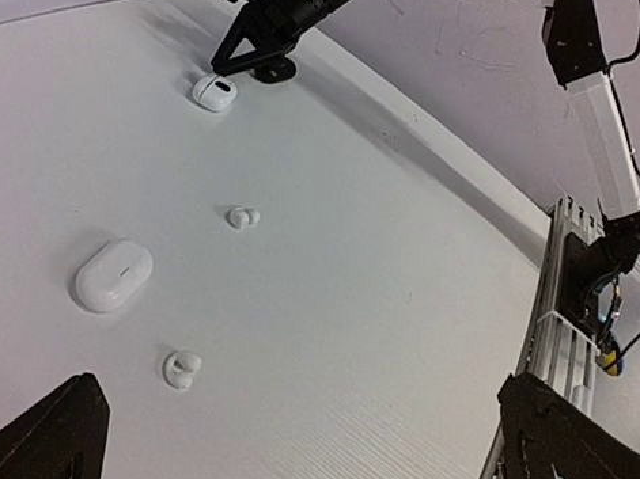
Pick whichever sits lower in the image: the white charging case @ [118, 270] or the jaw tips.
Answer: the jaw tips
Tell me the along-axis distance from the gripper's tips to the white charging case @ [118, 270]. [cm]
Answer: about 18.7 centimeters
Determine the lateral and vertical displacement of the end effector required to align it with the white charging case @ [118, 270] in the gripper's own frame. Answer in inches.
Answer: left by 5.1 inches, then down by 4.3 inches
